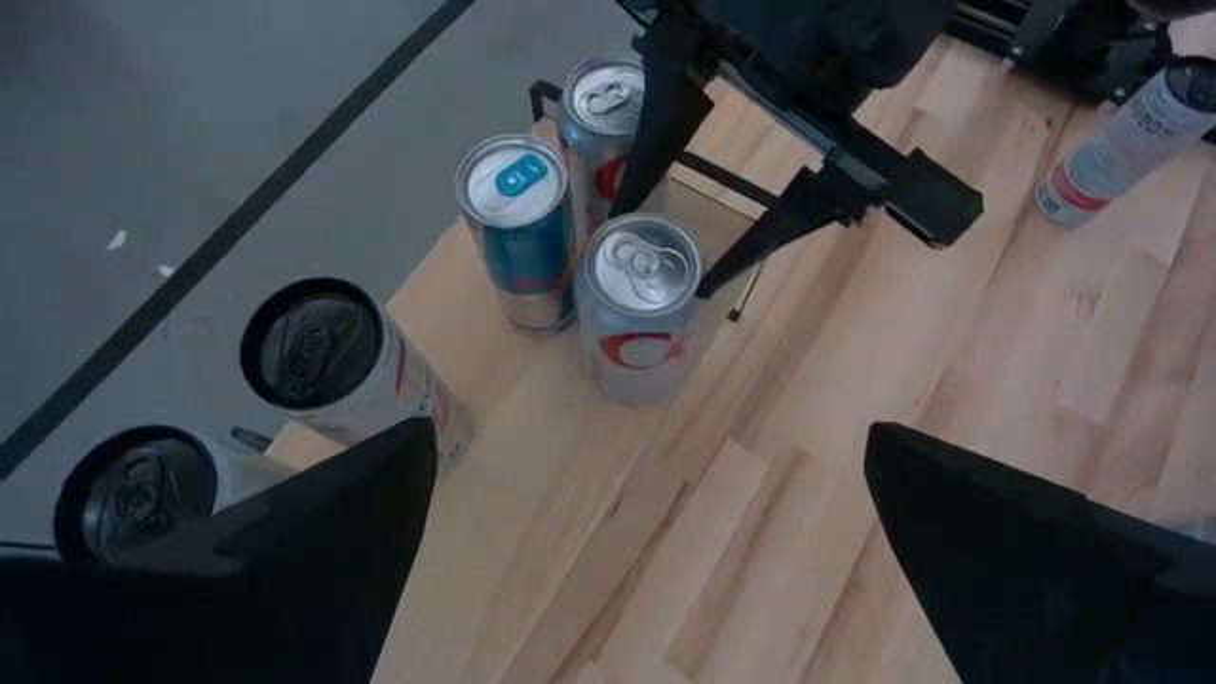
Which way, left or right in the image, would the red-and-white can at (1163, 120) be shoved if the silver-topped can at (605, 84) were pushed straight into it? Right
After an up-down flip of the picture, where would the red-and-white can at (1163, 120) sit relative to the paler can at (639, 266): right or left? Right
Moving at the same steady speed straight from the camera, which could the gripper reach last, the paler can at (639, 266) or the red-and-white can at (1163, 120)? The red-and-white can
Suppose the silver-topped can at (605, 84) and the red-and-white can at (1163, 120) were aligned directly in front of the lens, one behind the other. Which would be hidden, the red-and-white can at (1163, 120) or the silver-topped can at (605, 84)? The red-and-white can
